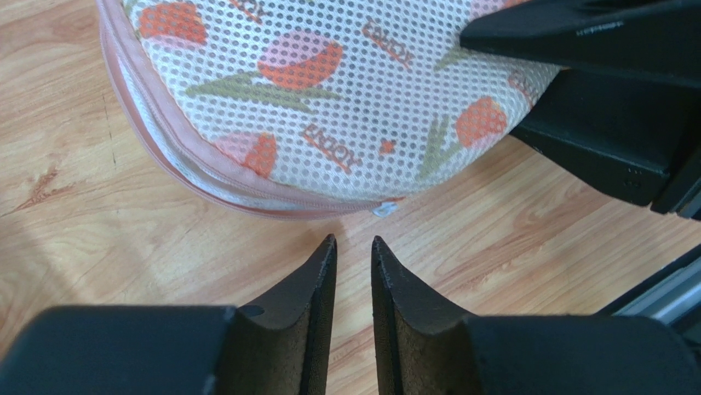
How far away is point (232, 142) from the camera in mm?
111

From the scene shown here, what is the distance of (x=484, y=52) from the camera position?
5.12 inches

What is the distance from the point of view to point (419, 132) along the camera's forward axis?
4.77 inches

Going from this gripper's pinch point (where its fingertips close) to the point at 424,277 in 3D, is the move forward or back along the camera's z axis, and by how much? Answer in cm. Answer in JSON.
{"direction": "forward", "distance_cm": 4.6}

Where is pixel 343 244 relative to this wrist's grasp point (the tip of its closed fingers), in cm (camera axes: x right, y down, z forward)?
(-0.5, 0.4, 3.7)

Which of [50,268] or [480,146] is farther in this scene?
[50,268]

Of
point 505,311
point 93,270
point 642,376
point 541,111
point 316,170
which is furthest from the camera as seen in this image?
point 505,311

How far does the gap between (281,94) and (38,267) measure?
0.468ft

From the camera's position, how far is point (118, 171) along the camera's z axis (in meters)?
0.165

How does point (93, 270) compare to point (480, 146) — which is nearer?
point (480, 146)

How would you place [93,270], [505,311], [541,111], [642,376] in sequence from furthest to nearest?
[505,311] → [93,270] → [541,111] → [642,376]

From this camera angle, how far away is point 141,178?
0.167 metres

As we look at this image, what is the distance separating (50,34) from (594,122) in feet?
0.768

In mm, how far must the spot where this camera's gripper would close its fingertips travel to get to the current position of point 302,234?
43

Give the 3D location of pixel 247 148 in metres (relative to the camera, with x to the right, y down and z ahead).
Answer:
(-0.034, -0.016, 0.111)

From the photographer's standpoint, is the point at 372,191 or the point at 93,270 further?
the point at 93,270

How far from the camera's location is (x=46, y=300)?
160mm

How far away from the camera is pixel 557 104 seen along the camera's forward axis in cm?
14.3

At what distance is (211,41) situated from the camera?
0.112m

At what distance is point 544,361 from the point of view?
3.1cm

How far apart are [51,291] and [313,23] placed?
165mm

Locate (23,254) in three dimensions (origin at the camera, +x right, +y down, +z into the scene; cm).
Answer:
(-14.9, 2.4, 15.8)

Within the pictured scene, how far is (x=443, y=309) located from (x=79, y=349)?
6.5 cm

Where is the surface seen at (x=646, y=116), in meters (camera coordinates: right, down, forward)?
(0.108, -0.031, 0.131)

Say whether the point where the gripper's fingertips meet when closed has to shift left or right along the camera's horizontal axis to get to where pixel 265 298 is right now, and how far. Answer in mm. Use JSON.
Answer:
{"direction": "left", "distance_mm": 21}

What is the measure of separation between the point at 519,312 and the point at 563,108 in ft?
0.402
